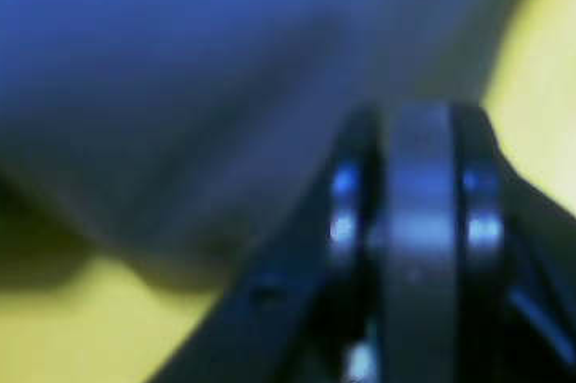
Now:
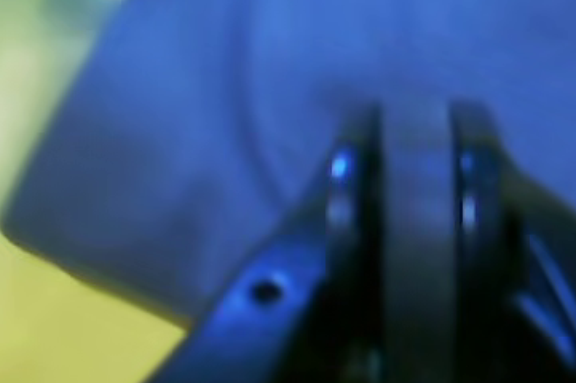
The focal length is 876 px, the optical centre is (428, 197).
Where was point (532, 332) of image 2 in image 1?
on the gripper
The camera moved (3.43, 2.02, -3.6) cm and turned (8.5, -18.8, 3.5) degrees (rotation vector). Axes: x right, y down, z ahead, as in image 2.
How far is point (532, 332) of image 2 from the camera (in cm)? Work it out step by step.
In image 1: it moves with the camera, so can't triangulate
Estimated depth ~ 8.7 cm
